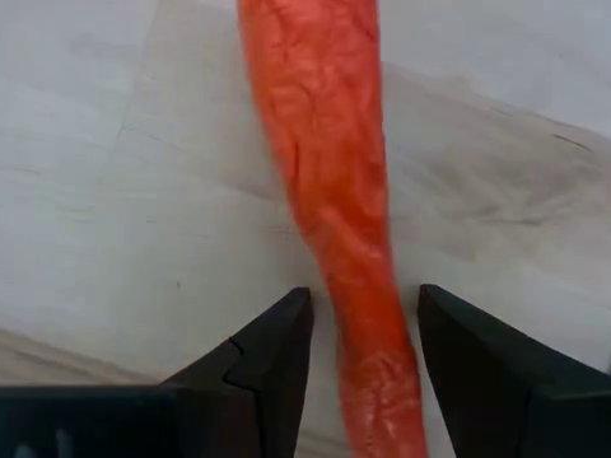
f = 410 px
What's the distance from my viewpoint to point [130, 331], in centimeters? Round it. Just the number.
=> 11
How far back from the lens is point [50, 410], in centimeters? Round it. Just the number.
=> 4
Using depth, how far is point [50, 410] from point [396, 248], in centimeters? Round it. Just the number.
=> 9
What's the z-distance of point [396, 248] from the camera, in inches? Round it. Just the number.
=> 4
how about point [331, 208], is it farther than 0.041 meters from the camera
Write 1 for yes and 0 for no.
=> 1
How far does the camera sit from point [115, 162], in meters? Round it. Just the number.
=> 0.11
